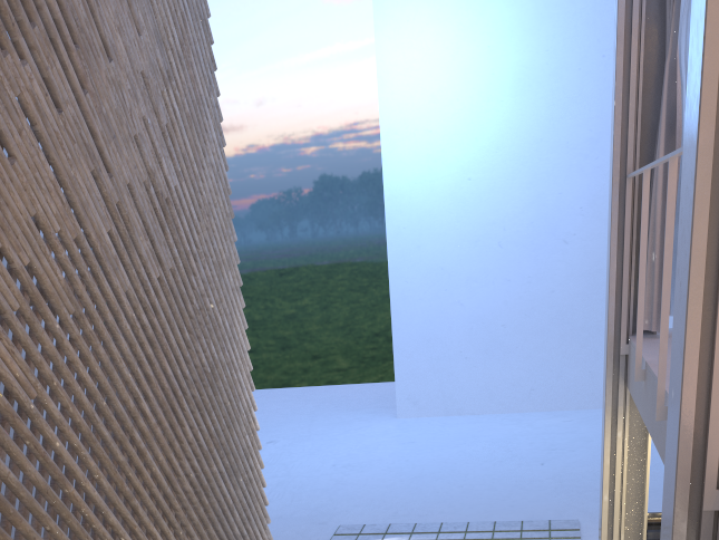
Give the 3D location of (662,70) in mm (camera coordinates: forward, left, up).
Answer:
(3299, -932, 558)

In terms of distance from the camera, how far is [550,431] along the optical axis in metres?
8.53

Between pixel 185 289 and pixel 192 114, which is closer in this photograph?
pixel 185 289

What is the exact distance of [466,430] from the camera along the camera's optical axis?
29.2 feet

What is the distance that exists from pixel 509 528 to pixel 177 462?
2632mm

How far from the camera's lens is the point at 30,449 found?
2389mm

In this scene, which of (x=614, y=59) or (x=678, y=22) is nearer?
(x=678, y=22)

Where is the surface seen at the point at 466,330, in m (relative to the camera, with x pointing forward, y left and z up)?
(9.60, -1.06, -0.58)

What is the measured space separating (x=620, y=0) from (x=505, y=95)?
20.6 ft

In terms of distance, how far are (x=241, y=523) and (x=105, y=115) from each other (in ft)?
6.86

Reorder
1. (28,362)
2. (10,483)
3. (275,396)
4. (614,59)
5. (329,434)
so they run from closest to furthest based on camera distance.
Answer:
1. (10,483)
2. (28,362)
3. (614,59)
4. (329,434)
5. (275,396)

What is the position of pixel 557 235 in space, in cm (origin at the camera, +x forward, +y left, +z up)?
(942, -186, 27)

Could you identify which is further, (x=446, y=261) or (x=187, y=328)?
(x=446, y=261)

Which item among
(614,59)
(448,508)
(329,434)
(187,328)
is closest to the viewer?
(614,59)

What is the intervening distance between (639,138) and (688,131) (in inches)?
69.6

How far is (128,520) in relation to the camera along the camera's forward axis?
9.80 ft

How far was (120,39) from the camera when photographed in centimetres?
370

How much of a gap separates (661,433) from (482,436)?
21.0ft

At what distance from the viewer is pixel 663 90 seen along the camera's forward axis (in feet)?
10.3

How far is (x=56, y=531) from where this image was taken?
240cm

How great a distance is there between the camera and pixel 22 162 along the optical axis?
8.70 ft

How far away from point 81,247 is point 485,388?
7.01 m

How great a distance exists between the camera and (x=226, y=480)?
14.6ft
